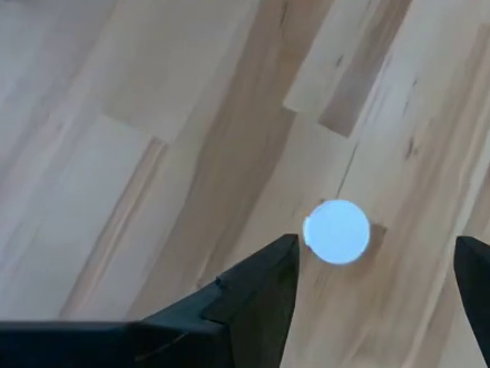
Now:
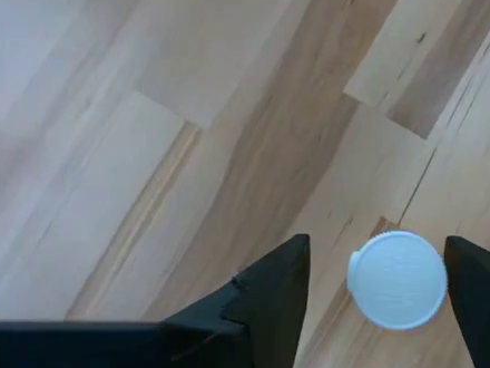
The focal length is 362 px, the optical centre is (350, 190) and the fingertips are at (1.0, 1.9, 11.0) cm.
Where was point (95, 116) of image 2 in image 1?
[66, 139]
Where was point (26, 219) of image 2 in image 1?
[9, 233]
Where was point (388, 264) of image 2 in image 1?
[334, 222]
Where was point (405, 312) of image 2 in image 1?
[345, 253]
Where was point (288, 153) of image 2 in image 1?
[243, 157]
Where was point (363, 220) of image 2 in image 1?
[309, 202]
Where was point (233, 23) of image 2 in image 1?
[186, 53]
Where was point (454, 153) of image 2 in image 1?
[371, 146]
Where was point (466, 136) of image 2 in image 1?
[378, 133]
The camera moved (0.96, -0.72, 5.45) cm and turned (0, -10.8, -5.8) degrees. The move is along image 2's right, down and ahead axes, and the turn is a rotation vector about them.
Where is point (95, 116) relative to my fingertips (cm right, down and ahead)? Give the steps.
Same point in image 1: (66, 139)
Lens distortion: small
Without the rotation = (66, 139) rotated by (0, 10.8, 5.8) degrees = (168, 123)
Shift in x = 168 - 95 = 73 px
Pixels from centre = 168 - 350 = -182 px
Depth = (focal length × move right - pixels from centre × move ahead) / shift = (362 × 0.96 - (-182) × 5.45) / 73 = (347.52 - (-991.9)) / 73 = 1339.42 / 73 = 18.3 cm
Right of the camera ≈ -13.1 cm
Down from the camera ≈ -3.8 cm
Offset = (right, down, depth) - fingertips = (-13.1, -3.8, 18.3) - (1.0, 1.9, 11.0) = (-14.1, -5.7, 7.3) cm
Between the fingers? no
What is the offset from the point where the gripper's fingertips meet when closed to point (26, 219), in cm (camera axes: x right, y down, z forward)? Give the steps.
Same point in image 1: (9, 233)
Lens distortion: small
Without the rotation = (9, 233) rotated by (0, 10.8, 5.8) degrees = (117, 200)
Shift in x = 117 - 26 = 91 px
Pixels from centre = 117 - 350 = -233 px
Depth = (focal length × move right - pixels from centre × move ahead) / shift = (362 × 0.96 - (-233) × 5.45) / 91 = (347.52 - (-1269.85)) / 91 = 1617.37 / 91 = 17.8 cm
Right of the camera ≈ -16.2 cm
Down from the camera ≈ 1.4 cm
Offset = (right, down, depth) - fingertips = (-16.2, 1.4, 17.8) - (1.0, 1.9, 11.0) = (-17.2, -0.5, 6.8) cm
Between the fingers? no
